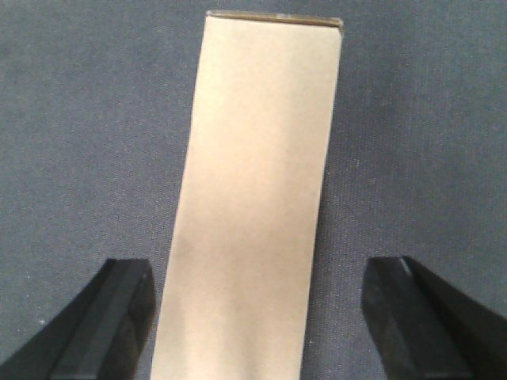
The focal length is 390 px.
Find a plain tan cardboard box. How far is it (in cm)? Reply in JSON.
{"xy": [234, 302], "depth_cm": 12.6}
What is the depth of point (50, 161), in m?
0.328
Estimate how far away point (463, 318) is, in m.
0.076
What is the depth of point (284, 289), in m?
0.127
